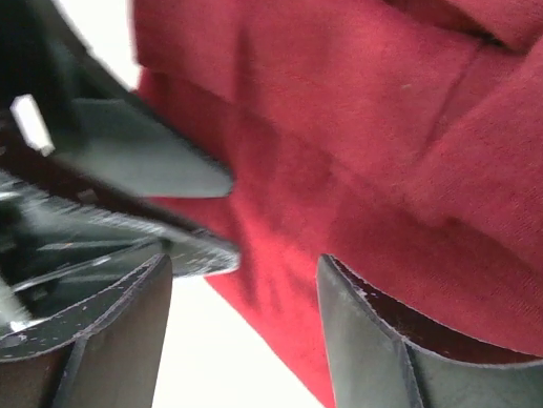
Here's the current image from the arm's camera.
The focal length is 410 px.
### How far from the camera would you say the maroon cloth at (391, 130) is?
~0.126 m

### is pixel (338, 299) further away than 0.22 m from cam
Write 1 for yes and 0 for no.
0

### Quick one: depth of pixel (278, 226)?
~0.174 m

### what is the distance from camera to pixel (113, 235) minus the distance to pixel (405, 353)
~0.066 m

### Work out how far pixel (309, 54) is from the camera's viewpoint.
~0.133 m

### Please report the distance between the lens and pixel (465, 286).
~0.134 m

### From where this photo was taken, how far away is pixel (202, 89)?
~0.178 m

